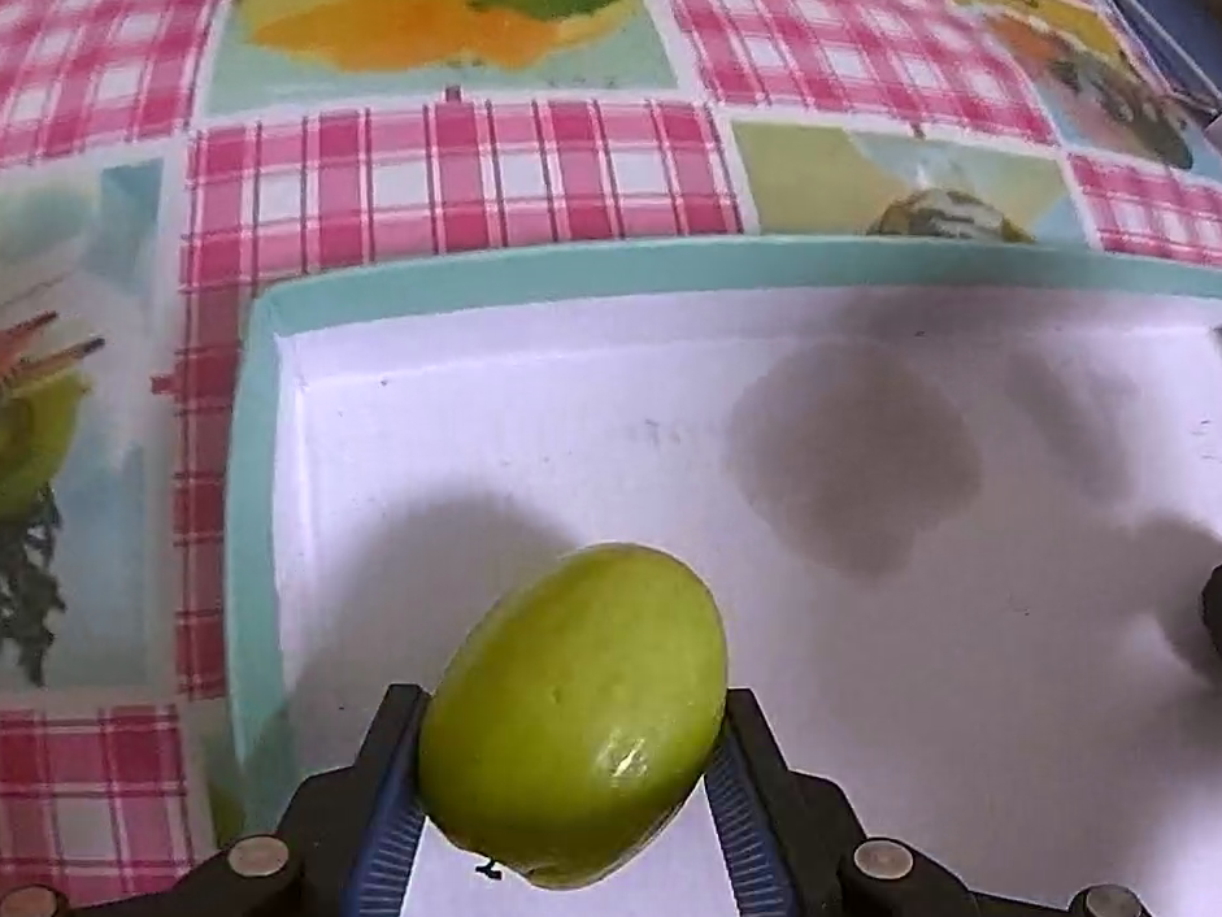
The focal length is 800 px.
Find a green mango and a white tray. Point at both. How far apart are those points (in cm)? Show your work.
Green mango: pixel (574, 730), depth ≈ 9.0 cm
White tray: pixel (807, 269), depth ≈ 14.4 cm
Gap in the image plane ≈ 8.4 cm
Depth gap = 14.4 - 9.0 = 5.4 cm
Total distance = √(gap in the image plane² + depth gap²) = √(8.4² + 5.4²) = 10.0 cm
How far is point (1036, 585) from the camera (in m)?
0.153
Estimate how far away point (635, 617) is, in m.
0.100
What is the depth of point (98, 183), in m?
0.151
